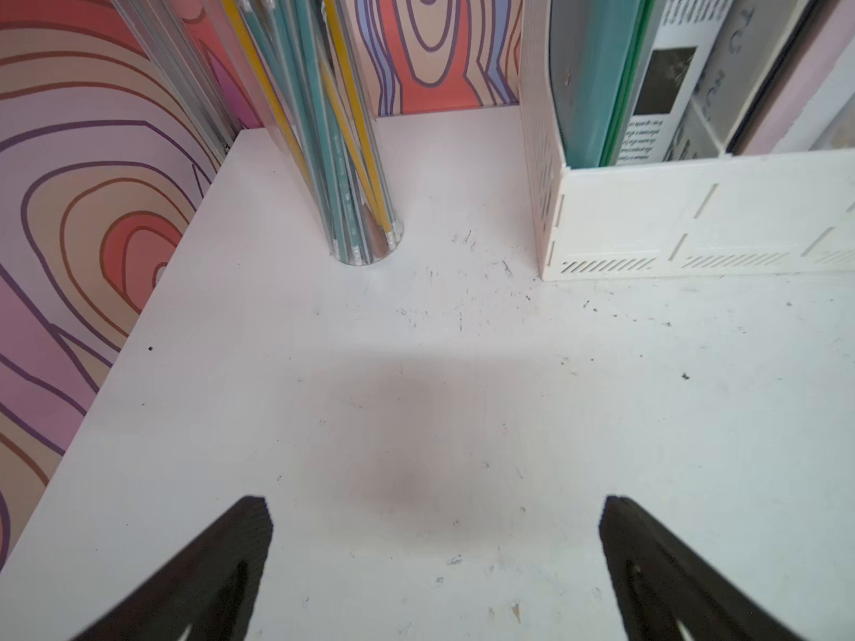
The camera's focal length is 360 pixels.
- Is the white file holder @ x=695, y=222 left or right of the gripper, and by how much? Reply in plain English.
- 0.158 m right, more or less.
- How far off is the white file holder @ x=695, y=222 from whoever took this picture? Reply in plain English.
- 0.213 m.
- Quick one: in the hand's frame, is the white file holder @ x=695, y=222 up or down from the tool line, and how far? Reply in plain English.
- The white file holder @ x=695, y=222 is 0.038 m up.
